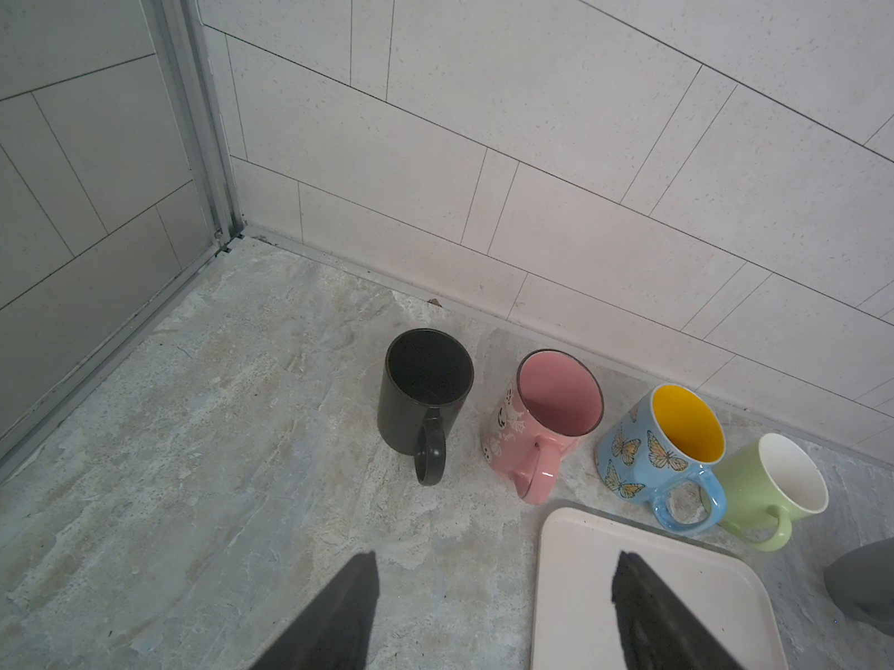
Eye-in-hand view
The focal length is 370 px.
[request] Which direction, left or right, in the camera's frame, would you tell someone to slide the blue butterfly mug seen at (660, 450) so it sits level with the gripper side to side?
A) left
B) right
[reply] A)
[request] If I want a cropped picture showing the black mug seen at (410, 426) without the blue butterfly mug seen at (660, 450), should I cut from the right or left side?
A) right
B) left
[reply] A)
